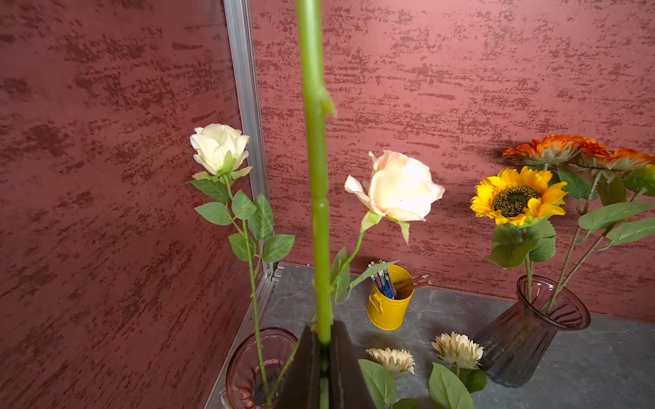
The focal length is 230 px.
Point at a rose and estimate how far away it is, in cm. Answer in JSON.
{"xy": [403, 192], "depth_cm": 20.1}
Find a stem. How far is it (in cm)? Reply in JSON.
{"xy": [264, 377], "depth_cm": 31.3}
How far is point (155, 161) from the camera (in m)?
0.279
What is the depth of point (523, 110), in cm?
40.7
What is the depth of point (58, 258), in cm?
19.5
